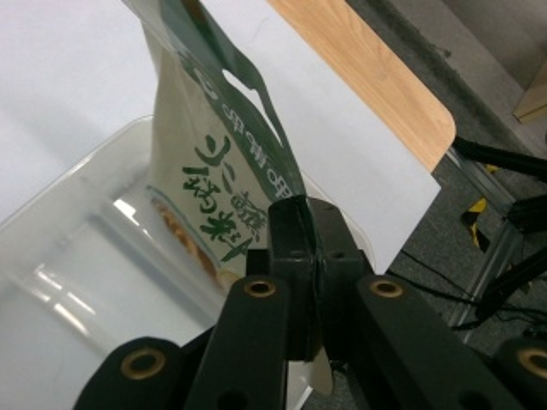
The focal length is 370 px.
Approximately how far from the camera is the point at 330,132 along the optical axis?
0.972ft

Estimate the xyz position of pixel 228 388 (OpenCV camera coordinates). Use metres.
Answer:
(-0.006, 0.024, 0.049)

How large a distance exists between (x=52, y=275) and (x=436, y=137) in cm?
33.7

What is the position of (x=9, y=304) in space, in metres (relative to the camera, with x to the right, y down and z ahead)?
(-0.144, 0.054, 0.198)

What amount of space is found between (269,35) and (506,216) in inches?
45.62

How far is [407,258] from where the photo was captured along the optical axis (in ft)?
3.391

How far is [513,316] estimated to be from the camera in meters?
1.122

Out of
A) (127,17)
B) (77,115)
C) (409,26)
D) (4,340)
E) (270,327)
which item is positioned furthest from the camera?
(409,26)

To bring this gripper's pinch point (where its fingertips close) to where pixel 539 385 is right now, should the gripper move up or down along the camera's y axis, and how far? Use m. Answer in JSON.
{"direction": "down", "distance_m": 0.016}

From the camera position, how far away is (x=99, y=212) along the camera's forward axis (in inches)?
8.84

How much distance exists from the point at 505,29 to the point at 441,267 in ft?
3.148

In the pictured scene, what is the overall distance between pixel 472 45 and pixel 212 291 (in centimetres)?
143.4

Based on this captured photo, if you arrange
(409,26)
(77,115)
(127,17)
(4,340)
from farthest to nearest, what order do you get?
(409,26) → (127,17) → (77,115) → (4,340)

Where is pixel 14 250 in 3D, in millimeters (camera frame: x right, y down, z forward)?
(-146, 25, 204)

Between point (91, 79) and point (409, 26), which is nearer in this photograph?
point (91, 79)

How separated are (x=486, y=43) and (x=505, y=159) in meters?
0.521

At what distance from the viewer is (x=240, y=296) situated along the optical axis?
0.228ft

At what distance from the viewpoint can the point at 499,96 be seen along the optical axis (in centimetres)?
128.8

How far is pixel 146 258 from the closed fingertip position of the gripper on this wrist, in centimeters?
14.6

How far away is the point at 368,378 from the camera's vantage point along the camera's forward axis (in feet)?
0.223

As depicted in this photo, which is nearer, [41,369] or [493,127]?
[41,369]

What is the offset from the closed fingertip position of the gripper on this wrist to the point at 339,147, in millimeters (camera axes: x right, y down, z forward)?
(45, -54, 183)

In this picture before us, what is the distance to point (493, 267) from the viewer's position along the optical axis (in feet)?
3.628

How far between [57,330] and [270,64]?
9.20 inches

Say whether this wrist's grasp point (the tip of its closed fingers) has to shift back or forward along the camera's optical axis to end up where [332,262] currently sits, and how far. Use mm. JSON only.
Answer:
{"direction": "back", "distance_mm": 34}

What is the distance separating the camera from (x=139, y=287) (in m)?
0.222
